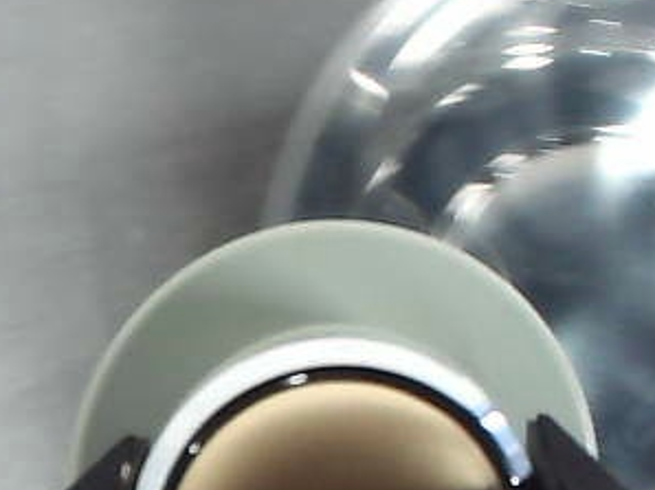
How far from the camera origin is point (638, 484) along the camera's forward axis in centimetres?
31.7

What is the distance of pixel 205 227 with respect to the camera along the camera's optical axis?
39.7 centimetres

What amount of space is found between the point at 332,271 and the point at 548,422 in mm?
31

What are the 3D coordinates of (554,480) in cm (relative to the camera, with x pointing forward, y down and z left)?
(10.2, 2.4, -2.3)

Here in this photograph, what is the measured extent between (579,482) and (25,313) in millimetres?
323

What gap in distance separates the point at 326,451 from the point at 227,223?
29.6cm

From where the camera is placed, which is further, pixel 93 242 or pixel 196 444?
pixel 93 242

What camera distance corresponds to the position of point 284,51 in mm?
407

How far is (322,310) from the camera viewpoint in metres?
0.118

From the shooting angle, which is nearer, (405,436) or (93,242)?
(405,436)

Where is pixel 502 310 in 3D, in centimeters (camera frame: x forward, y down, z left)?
(13.1, 0.9, -2.3)

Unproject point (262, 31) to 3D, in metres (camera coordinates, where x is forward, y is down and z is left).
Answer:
(0.407, -0.088, 0.027)

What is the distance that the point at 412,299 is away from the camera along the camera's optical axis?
0.122 meters

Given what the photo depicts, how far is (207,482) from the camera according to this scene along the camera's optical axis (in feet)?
0.347

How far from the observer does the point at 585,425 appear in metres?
0.136

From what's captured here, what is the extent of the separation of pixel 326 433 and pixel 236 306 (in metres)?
0.023

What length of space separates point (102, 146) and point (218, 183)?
49mm

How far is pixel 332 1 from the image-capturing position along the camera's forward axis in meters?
0.410

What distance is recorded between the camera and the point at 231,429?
0.346ft
